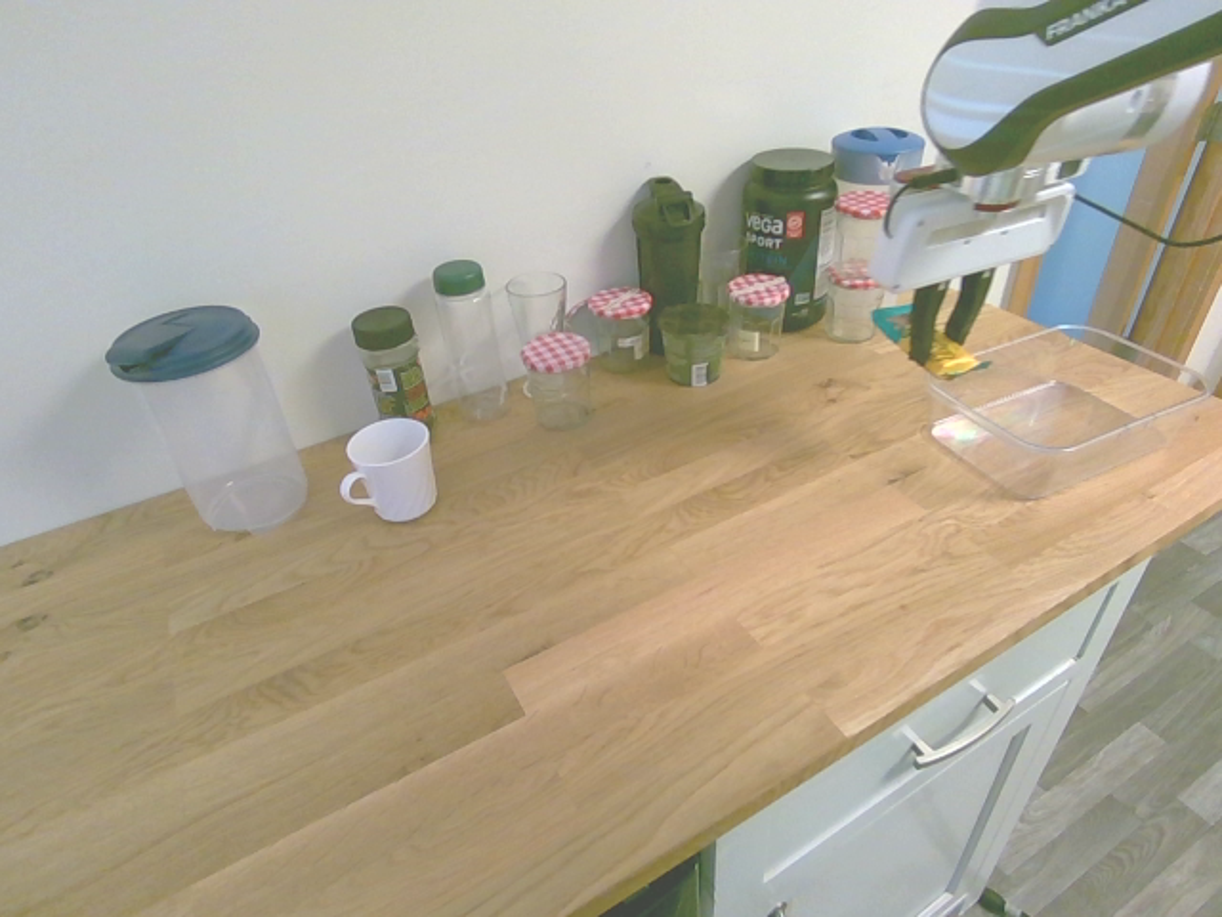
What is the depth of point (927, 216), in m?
0.61
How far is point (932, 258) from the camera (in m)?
0.64
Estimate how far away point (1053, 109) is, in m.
0.43
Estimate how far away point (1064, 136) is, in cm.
47.7
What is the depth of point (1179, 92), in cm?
47.7
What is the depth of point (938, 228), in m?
0.63
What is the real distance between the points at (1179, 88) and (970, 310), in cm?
25.8
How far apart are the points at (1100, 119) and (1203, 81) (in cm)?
7.3
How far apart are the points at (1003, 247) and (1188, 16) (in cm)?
32.0
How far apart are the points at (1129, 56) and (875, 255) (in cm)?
26.2
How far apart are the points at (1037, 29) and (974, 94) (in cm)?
4.6
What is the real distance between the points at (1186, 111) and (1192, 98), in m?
0.009
